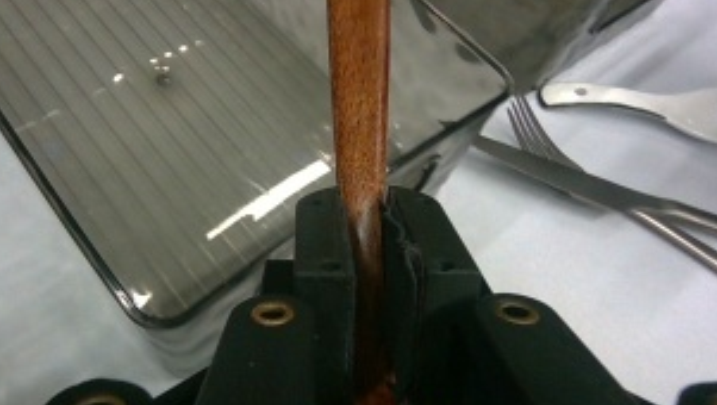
The image puts the spot at pixel <532, 101> at a depth of 30 cm.
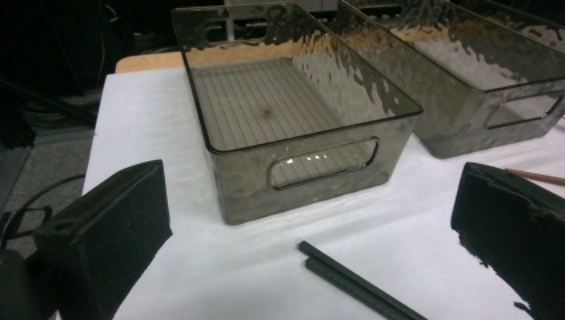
The image puts the spot at pixel <379, 50> at a depth of 33 cm.
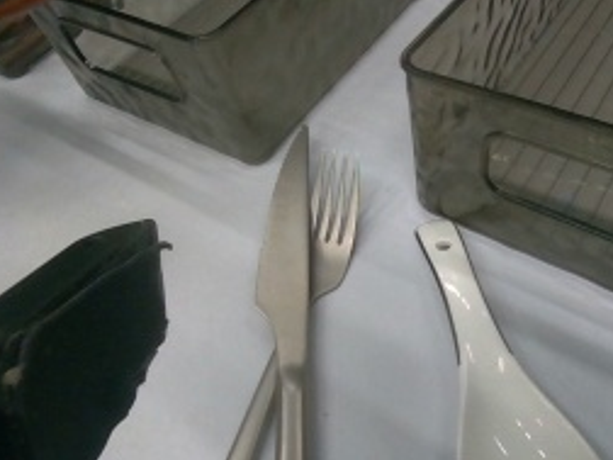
The image puts the spot at pixel <339, 1> at a depth of 27 cm.
